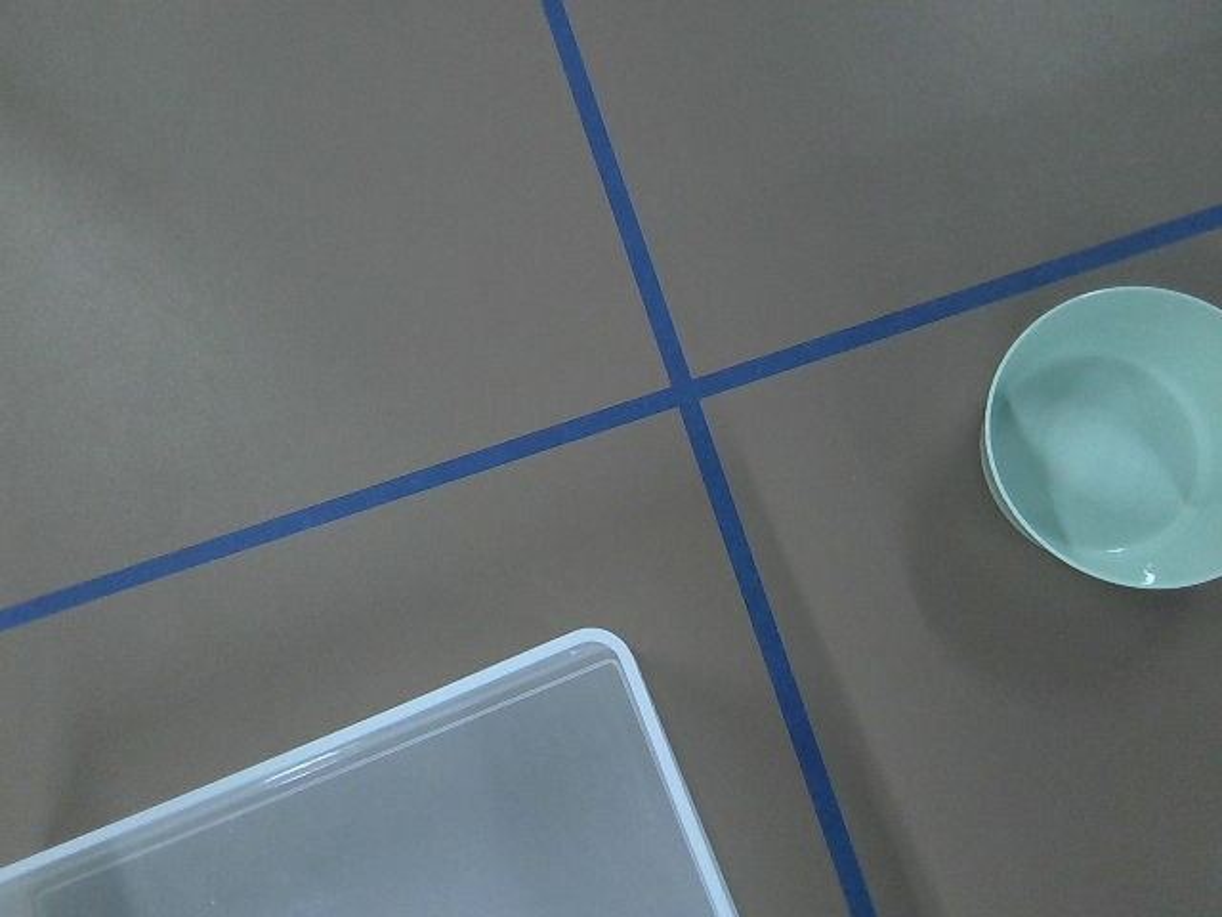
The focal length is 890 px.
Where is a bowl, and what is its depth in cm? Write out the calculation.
Pixel: (1100, 438)
Edge pixels: (1101, 291), (1101, 577)
Span in the image = 577 − 291 = 286 px
Physical span ≈ 11.9 cm
Depth = focal length × physical span ÷ span in the image = 890 × 11.9 ÷ 286 = 37.0 cm
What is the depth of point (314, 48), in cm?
44.3
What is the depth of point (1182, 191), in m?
0.396
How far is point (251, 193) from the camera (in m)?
0.434
